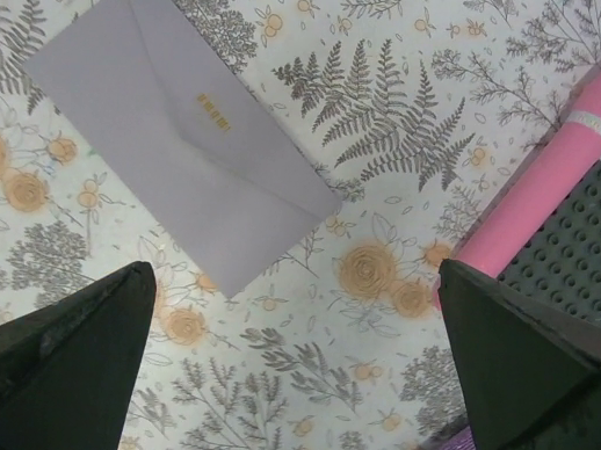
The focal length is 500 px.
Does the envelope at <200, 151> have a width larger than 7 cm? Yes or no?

Yes.

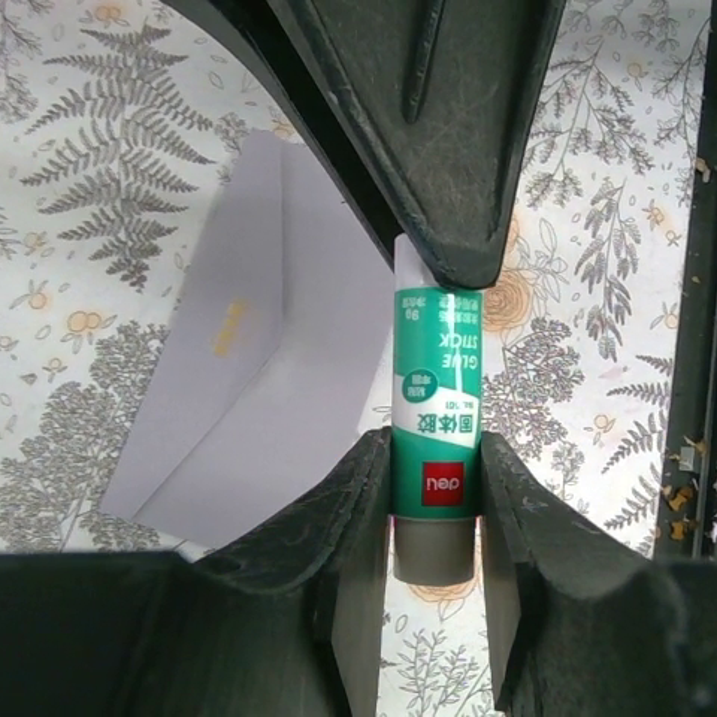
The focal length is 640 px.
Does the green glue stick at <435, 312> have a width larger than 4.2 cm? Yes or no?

No.

